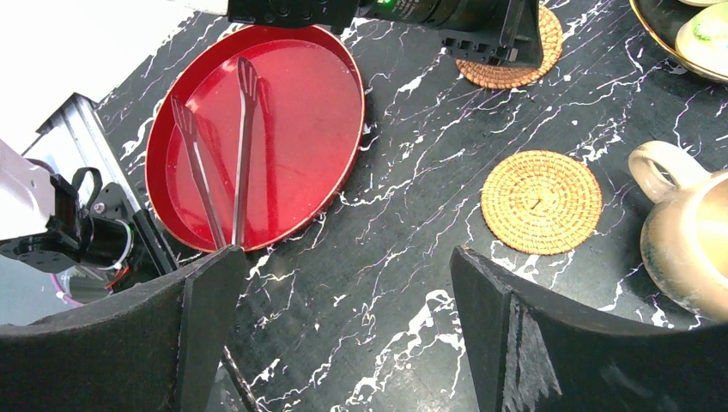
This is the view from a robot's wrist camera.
remaining end effector advance to the woven coaster located at x=542, y=193?
5.5 inches.

remaining end effector advance to the beige mug?
1.8 inches.

For the woven coaster located at x=542, y=193, what's the left/right correction for the gripper?
Roughly 6.7 inches right for the woven coaster located at x=542, y=193.

Please say if the beige mug is on the left or right of the tool.
Right, judging by the image.

